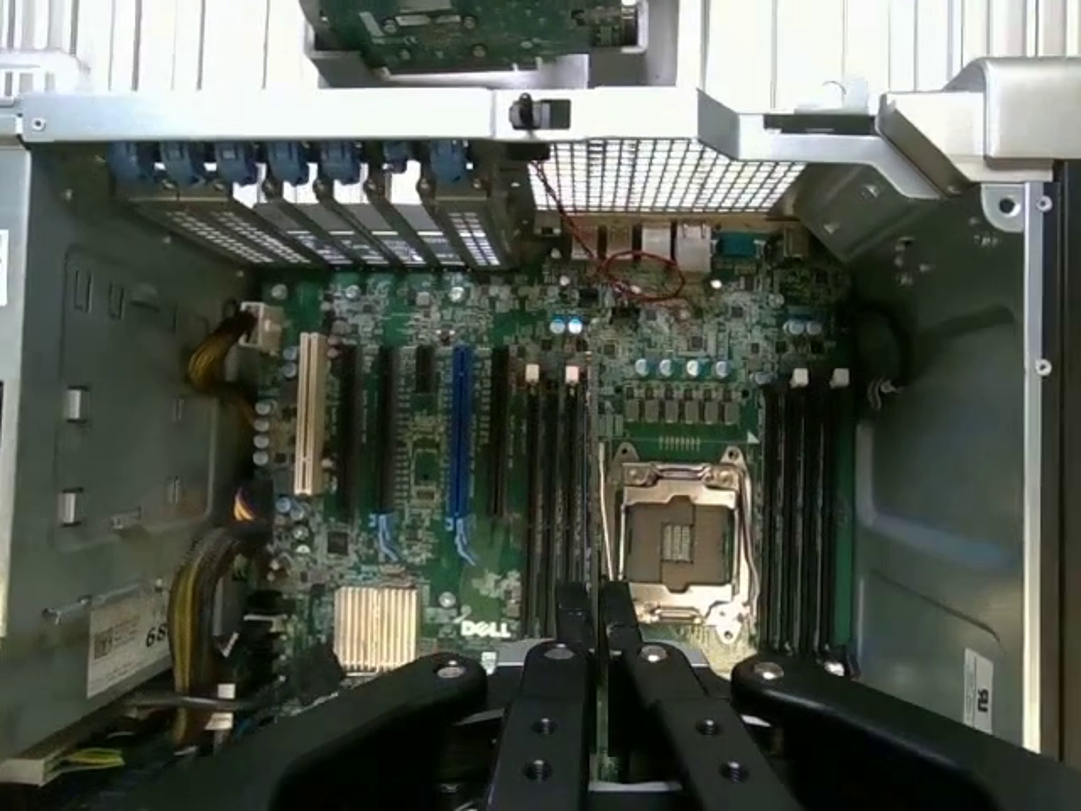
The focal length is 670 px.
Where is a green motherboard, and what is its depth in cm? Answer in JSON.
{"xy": [482, 404], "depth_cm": 35.9}
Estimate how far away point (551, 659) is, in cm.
11.1
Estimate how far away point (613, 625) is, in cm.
12.9
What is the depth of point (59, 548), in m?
0.241
